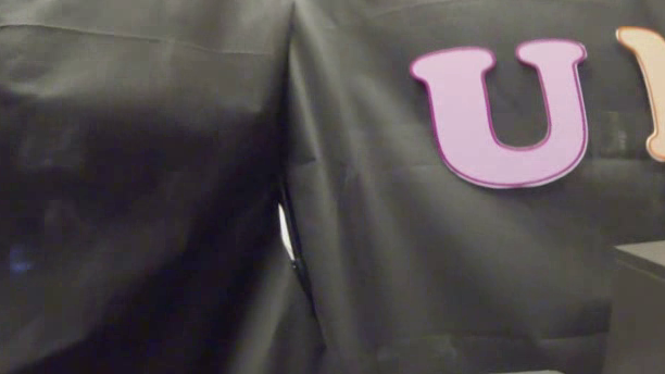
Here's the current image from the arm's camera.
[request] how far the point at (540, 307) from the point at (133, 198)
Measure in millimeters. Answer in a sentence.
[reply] The straight-line distance between the point at (540, 307) and the point at (133, 198) is 530 mm.
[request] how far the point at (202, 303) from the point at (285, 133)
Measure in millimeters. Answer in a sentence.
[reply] The straight-line distance between the point at (202, 303) and the point at (285, 133) is 308 mm.
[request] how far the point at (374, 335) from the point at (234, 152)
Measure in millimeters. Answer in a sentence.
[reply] The straight-line distance between the point at (374, 335) and the point at (234, 152) is 371 mm.
